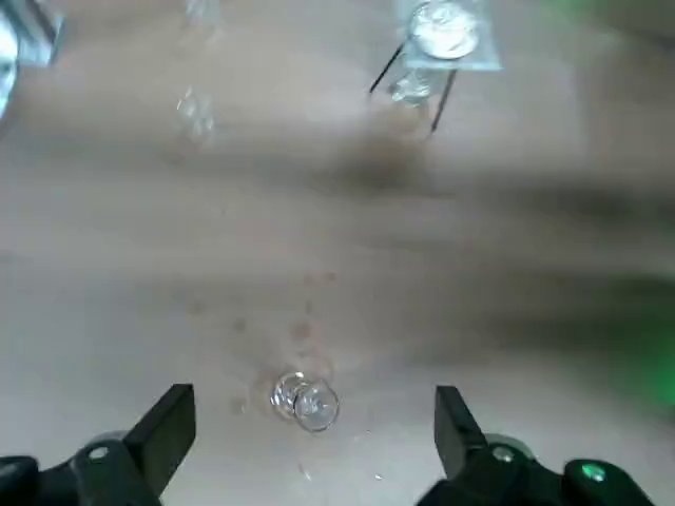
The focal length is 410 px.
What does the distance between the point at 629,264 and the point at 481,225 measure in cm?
24.1

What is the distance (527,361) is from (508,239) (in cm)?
17.3

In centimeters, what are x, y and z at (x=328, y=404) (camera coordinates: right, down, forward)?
(-1.3, 17.5, 49.2)

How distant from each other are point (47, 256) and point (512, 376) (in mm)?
603

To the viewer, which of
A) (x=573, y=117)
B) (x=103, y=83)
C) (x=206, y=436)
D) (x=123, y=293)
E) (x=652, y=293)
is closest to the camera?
(x=206, y=436)

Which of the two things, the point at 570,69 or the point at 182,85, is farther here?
the point at 570,69

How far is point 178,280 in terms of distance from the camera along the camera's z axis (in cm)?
50.7

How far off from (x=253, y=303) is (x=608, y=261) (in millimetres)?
524

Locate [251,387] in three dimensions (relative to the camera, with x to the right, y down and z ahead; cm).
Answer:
(-10.4, 15.3, 48.4)

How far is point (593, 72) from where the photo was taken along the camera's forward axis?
2.370 feet

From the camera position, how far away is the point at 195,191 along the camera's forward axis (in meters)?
0.545

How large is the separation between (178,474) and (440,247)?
42.8 centimetres

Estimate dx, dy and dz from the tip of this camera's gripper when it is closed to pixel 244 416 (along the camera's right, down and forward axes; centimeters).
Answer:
(-10.2, 13.3, 31.8)

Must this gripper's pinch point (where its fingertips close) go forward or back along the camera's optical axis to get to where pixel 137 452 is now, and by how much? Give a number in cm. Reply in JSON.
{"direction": "back", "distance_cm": 5.0}

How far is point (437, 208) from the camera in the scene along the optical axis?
1.948 feet

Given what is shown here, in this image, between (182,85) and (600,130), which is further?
(600,130)

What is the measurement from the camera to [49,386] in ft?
1.481

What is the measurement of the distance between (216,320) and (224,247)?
9.5 cm

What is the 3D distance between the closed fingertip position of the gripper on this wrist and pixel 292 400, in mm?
355

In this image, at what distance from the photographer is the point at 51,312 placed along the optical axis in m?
0.473

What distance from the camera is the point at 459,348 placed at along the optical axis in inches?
21.16

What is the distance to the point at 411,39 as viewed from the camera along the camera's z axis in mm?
512

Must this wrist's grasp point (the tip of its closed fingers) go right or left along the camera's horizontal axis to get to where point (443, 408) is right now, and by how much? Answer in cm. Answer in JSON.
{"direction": "right", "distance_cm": 4.0}

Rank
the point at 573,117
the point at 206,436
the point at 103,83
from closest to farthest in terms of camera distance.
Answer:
the point at 206,436, the point at 103,83, the point at 573,117

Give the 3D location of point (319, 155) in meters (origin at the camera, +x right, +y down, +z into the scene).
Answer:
(-0.029, -0.149, 0.589)

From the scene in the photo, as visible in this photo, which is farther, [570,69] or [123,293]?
[570,69]

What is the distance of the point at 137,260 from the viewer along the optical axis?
50.6 cm
